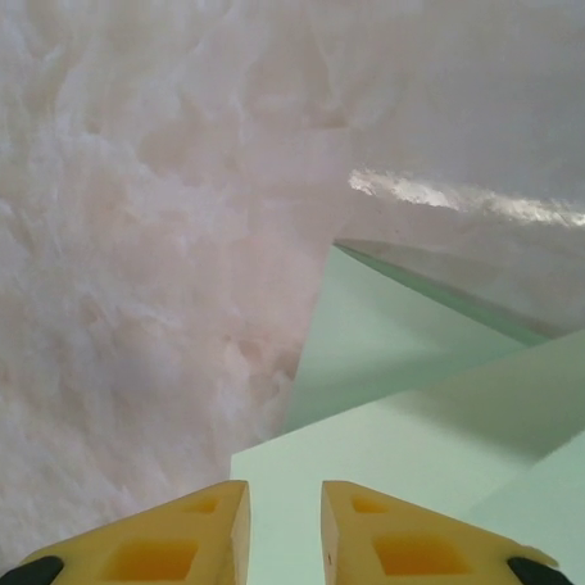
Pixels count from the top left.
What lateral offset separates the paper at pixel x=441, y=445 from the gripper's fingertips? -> 40 millimetres right.
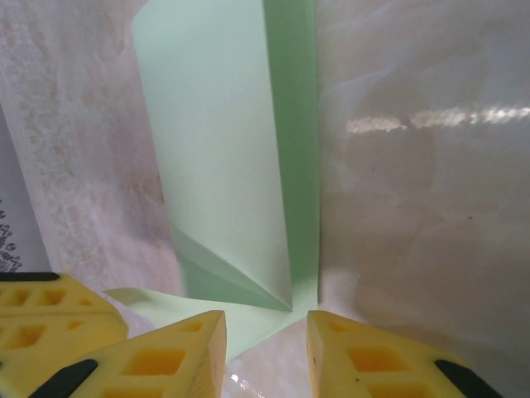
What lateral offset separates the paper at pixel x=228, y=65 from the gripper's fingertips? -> 12 millimetres left.
